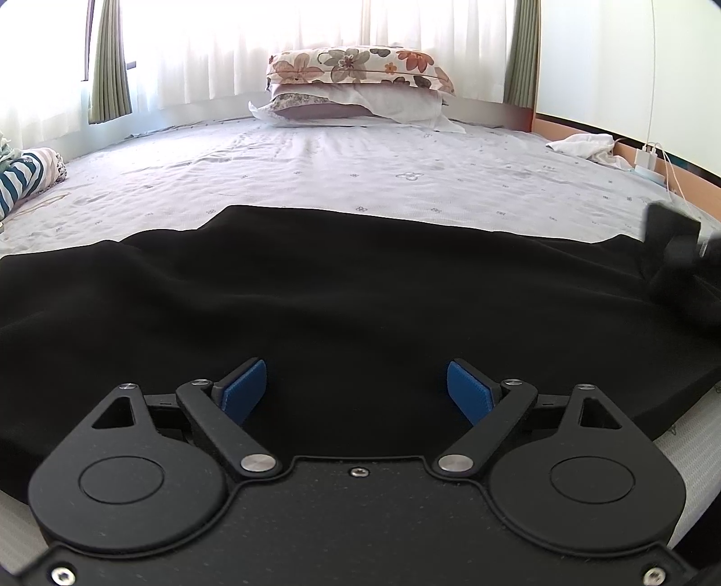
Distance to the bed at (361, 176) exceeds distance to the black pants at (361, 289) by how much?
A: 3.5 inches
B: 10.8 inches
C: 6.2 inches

B

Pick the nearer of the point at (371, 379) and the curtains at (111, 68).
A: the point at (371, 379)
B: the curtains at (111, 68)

A

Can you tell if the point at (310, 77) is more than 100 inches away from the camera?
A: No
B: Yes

A

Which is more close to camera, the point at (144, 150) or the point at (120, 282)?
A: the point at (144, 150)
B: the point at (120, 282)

B

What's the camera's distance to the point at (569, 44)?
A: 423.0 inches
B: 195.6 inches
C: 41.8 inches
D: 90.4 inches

C

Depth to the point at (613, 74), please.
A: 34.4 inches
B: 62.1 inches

A

